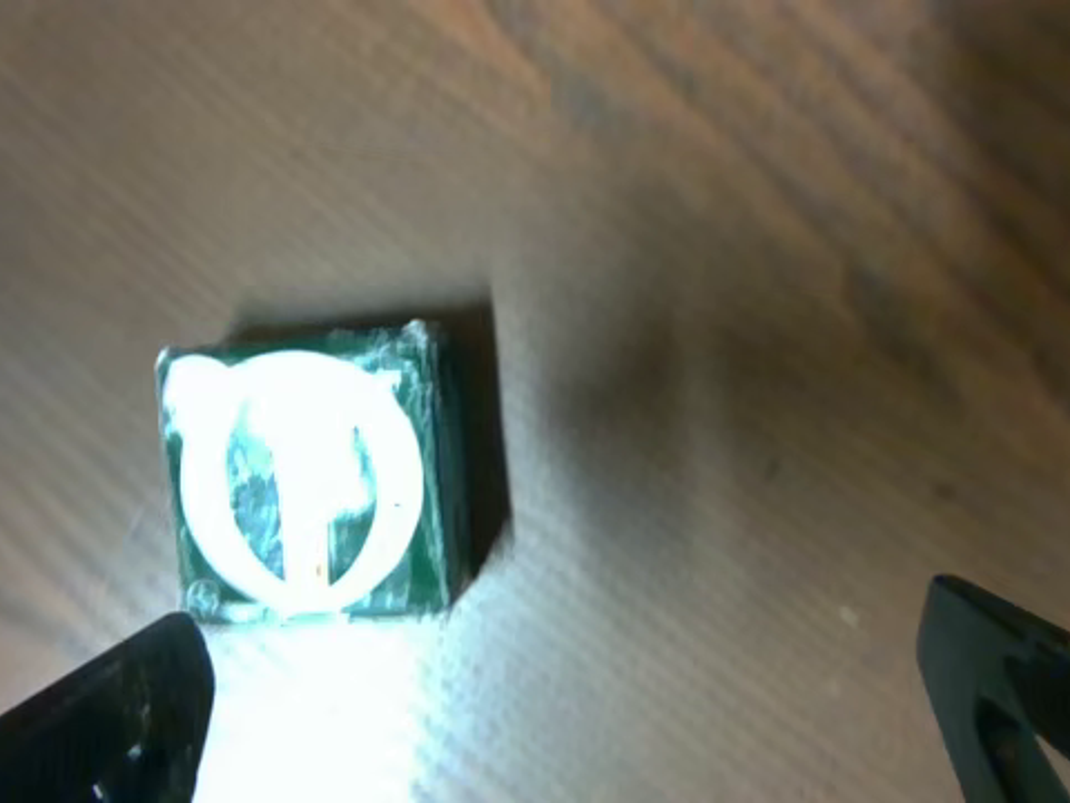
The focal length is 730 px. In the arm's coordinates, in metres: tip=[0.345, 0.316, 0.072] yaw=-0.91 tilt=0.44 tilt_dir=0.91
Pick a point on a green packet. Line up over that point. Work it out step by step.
Green packet: pixel (310, 431)
Going straight down, the gripper lands at: (582, 543)
Offset right in the image ~ -0.056 m
Offset up in the image ~ 0.027 m
Image right, in the arm's axes = (cos(yaw), sin(yaw)) = (cos(-0.91), sin(-0.91)) = (0.614, -0.790)
Image up, in the arm's axes = (-sin(yaw), cos(yaw)) = (0.790, 0.614)
Move = offset right * image right + offset up * image up = -0.056 * (0.614, -0.790) + 0.027 * (0.790, 0.614) = (-0.013, 0.061) m
Target = tip + move = (0.345, 0.316) + (-0.013, 0.061) = (0.332, 0.377) m
Distance to move = sqrt((-0.013)**2 + 0.061**2) = 0.062 m
Lined up before moving (within 0.02 m)? 0.062 >= 0.02, so no
